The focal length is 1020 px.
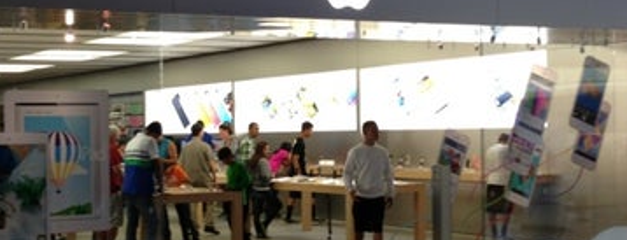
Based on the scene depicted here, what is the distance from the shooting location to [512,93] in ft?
37.9

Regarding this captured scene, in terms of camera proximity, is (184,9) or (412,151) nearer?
(184,9)

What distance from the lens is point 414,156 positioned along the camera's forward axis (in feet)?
46.8

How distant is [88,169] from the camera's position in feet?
25.2

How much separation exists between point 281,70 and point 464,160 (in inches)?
155

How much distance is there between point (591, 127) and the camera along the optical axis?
10.8 m

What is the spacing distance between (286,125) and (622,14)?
277 inches

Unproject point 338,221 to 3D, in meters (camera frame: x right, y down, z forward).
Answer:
(0.38, 1.54, 15.54)

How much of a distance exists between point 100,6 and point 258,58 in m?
8.78

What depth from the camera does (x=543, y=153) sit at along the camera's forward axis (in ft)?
34.2

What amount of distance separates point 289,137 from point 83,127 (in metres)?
8.77

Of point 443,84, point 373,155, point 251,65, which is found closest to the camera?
point 373,155

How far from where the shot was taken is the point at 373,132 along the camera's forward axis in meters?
10.3

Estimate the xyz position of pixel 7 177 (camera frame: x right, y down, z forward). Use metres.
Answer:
(-2.26, 0.43, 7.35)

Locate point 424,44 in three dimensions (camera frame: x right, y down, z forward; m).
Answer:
(1.45, -0.99, 13.59)

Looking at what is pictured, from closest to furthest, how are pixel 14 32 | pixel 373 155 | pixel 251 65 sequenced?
1. pixel 14 32
2. pixel 373 155
3. pixel 251 65

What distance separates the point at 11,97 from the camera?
731 cm

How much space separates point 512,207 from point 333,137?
17.1 feet

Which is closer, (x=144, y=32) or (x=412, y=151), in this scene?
(x=144, y=32)

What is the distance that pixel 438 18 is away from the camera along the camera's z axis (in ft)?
29.9

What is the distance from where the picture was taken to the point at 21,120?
24.1 feet

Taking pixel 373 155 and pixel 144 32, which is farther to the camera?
pixel 373 155

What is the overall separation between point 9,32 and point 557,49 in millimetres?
5713
